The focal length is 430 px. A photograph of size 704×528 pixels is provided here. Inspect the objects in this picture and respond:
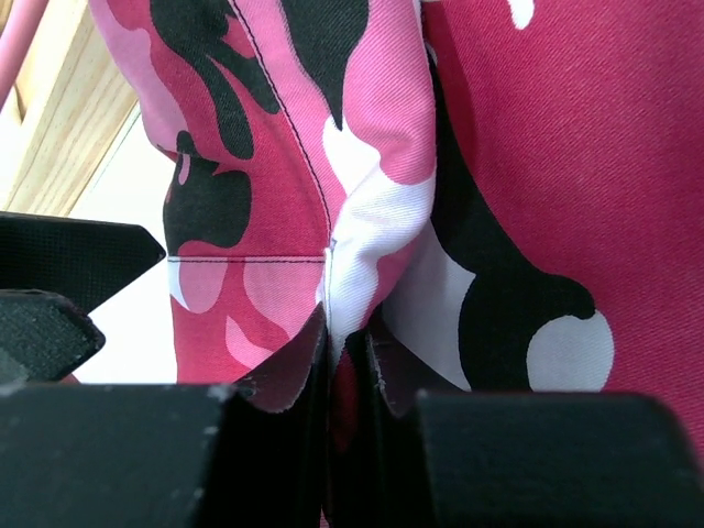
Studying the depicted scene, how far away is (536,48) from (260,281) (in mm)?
112

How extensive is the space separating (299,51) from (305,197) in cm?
4.4

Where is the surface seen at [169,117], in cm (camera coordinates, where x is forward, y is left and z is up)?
(15.1, 6.5, 5.2)

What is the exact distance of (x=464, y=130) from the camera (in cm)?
11.0

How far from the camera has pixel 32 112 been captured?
261mm

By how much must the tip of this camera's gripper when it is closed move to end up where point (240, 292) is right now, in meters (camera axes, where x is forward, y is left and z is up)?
(0.013, 0.040, 0.007)

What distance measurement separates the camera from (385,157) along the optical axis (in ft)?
0.352

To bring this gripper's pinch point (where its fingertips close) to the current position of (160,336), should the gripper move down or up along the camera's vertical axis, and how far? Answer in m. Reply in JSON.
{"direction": "down", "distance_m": 0.031}

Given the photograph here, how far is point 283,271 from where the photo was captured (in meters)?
0.152

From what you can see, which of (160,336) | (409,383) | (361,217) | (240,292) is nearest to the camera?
(409,383)

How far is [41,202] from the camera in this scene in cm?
33.0

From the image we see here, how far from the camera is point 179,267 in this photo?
17.7cm

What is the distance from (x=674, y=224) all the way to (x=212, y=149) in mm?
135

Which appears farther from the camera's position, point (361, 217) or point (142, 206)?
point (142, 206)

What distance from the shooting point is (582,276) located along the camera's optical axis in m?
0.097

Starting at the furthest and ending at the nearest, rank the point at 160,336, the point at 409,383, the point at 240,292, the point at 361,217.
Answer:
the point at 160,336, the point at 240,292, the point at 361,217, the point at 409,383

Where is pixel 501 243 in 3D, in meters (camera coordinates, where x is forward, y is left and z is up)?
(0.108, -0.037, 0.005)

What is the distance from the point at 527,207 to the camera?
10.2cm

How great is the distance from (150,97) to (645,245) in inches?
6.08

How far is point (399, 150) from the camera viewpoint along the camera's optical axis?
104 mm

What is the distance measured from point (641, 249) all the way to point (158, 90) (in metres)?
0.149

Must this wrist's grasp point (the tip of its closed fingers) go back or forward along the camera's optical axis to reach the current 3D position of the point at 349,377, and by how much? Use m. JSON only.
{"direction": "back", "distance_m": 0.036}

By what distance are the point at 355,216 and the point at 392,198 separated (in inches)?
0.43

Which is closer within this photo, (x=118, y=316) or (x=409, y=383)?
(x=409, y=383)

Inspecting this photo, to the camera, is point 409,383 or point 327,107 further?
point 327,107

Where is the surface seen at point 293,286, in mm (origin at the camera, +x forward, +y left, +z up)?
(151, 21, -8)

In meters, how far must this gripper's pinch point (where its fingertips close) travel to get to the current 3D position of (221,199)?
0.064
